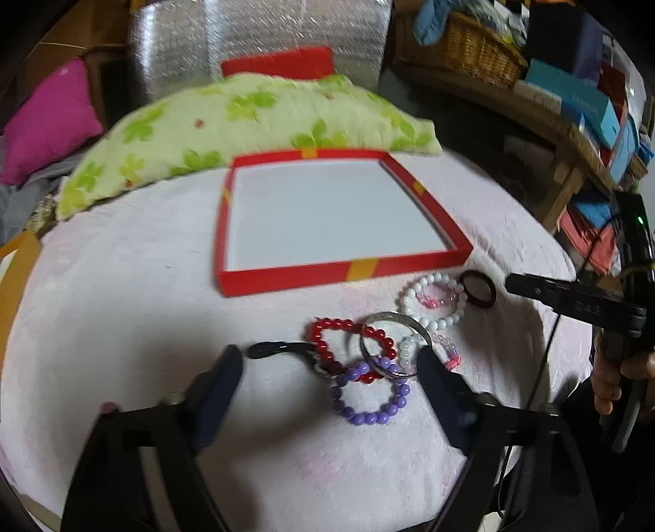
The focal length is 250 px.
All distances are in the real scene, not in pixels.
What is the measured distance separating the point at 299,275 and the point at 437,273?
14.5 cm

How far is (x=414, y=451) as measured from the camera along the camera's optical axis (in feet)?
0.49

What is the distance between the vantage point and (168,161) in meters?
0.35

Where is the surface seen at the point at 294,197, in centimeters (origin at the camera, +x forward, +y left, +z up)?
(32.0, 4.4, 11.1)

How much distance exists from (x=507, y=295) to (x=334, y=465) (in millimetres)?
262

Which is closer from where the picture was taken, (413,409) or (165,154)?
(413,409)

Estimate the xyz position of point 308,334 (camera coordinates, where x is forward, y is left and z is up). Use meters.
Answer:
(0.204, 0.016, -0.044)

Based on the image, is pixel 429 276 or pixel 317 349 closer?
pixel 317 349

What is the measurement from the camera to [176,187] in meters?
0.35

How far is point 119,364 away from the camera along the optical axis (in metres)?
0.16

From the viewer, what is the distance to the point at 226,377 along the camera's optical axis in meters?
0.09

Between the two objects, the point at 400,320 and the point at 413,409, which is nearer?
the point at 413,409

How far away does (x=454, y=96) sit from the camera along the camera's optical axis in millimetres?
784

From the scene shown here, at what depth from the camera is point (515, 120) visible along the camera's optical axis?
0.39 metres

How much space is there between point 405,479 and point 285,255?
0.23 metres

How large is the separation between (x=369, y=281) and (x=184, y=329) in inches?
7.08

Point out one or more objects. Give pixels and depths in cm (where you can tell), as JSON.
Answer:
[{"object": "green-leaf pillow", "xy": [254, 119], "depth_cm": 37.8}, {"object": "white bead bracelet", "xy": [434, 299]}, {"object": "shallow red box", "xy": [287, 278], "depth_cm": 22.0}, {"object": "wicker basket", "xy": [463, 49]}, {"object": "silver bangle", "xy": [393, 319]}, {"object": "magenta cushion", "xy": [45, 123]}]

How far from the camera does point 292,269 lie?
0.21m
